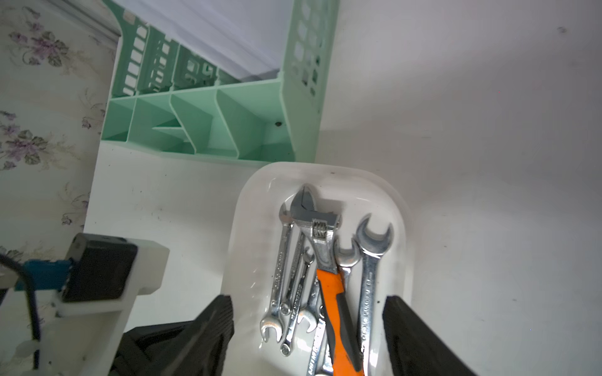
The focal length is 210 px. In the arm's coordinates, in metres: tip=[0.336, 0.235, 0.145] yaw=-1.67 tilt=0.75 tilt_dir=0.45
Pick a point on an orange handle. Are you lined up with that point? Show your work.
Orange handle: pixel (335, 302)
Where the gripper would land if it went straight down: (360, 261)
Gap right in the image ≈ -0.024 m
Gap up in the image ≈ -0.038 m
Image right, in the arm's axes = (cos(yaw), sin(yaw)) = (cos(-1.67), sin(-1.67)) = (-0.099, -0.995)
Image up, in the arm's axes = (-sin(yaw), cos(yaw)) = (0.995, -0.099)
Move = gap right × image right + gap up × image up = -0.024 × (-0.099, -0.995) + (-0.038) × (0.995, -0.099) = (-0.035, 0.028) m
Target = tip + move = (0.336, 0.235) + (-0.035, 0.028) = (0.301, 0.263) m
Length of the move = √((-0.035)² + 0.028²) = 0.045 m
Lined up (within 0.02 m)? 0.045 ≥ 0.02, so no
